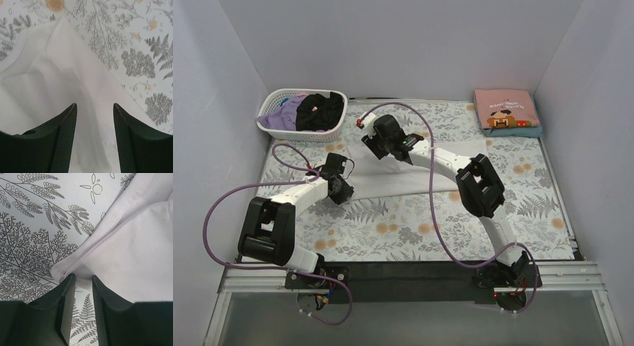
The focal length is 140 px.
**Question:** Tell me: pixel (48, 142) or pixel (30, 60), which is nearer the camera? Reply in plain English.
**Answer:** That's pixel (48, 142).

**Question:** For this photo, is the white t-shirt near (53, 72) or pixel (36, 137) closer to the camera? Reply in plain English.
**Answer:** Pixel (36, 137) is closest.

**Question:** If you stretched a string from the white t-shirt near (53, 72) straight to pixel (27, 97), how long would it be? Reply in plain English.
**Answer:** I get 57 mm.

